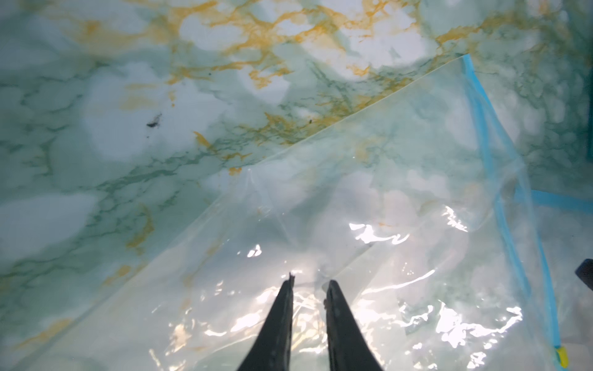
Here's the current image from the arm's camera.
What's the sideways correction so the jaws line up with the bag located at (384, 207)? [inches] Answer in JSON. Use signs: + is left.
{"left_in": -2.1}
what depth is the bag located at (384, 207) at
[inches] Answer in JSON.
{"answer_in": 5.7}
